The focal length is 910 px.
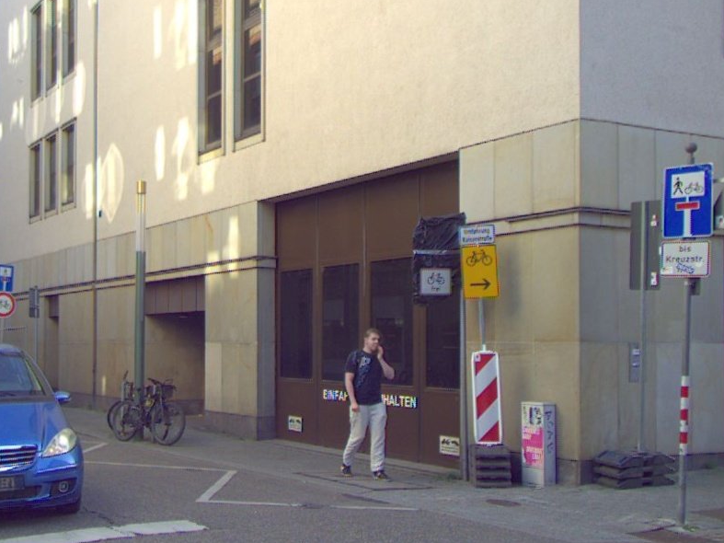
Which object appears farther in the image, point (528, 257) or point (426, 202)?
point (426, 202)

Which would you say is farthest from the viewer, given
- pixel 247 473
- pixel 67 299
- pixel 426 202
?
pixel 67 299

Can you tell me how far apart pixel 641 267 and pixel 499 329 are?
67.2 inches

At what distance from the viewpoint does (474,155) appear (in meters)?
11.9

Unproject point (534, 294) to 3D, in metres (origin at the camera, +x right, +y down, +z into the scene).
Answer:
(1.95, 0.27, 11.38)

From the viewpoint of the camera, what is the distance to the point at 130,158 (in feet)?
66.2

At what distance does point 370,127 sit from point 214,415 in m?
6.33

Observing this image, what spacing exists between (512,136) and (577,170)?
38.3 inches

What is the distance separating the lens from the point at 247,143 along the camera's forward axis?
16370mm

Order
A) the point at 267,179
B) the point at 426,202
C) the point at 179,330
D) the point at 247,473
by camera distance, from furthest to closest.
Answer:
the point at 179,330 → the point at 267,179 → the point at 426,202 → the point at 247,473

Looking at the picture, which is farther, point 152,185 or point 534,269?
point 152,185

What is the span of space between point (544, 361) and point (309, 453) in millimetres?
3729

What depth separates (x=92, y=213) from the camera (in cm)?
2180

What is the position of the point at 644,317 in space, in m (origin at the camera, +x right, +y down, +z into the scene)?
(3.25, 0.53, 11.71)

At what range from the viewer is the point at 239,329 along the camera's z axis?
16406 millimetres

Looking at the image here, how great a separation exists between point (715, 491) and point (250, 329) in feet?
26.6

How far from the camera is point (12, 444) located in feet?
24.6

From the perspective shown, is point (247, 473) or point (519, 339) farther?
point (519, 339)

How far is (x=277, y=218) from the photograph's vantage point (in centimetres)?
1629

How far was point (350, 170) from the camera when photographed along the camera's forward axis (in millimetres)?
14183

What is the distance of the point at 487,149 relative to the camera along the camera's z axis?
1184 cm

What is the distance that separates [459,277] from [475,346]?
0.82 meters

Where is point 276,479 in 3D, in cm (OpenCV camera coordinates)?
(-95, 225, 1013)
